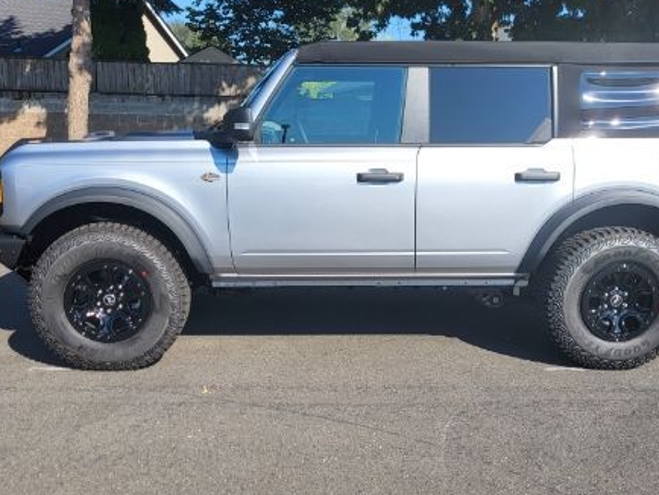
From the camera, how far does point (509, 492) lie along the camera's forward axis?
3006 millimetres

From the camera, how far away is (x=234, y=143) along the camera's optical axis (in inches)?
174

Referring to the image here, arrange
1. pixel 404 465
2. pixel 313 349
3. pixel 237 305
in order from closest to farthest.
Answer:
pixel 404 465, pixel 313 349, pixel 237 305

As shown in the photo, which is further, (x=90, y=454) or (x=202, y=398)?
(x=202, y=398)

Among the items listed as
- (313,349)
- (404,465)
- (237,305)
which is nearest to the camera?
(404,465)

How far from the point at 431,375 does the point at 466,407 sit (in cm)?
53

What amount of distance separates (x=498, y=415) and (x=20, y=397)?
8.51ft

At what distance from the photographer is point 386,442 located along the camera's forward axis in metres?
3.49

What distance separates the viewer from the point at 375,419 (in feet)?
12.3

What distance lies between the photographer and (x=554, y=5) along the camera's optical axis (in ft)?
48.6

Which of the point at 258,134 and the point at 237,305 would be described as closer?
the point at 258,134

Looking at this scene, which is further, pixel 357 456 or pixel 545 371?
pixel 545 371

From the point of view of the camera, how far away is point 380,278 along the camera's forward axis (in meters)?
4.59

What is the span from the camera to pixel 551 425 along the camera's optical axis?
3.68 meters

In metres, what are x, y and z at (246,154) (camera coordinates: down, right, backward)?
(-0.56, -0.50, -4.45)

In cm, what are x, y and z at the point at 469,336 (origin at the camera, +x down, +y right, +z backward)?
(65, 102, -528)

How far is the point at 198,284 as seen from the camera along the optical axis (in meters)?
5.02

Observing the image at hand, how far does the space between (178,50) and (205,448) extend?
33.4 meters

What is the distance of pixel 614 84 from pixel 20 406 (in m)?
3.94

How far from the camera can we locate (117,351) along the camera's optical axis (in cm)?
443

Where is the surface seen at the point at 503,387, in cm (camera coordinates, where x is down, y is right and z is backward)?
(82, 101, -422)

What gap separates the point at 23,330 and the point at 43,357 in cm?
71

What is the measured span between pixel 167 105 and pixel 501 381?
47.7ft
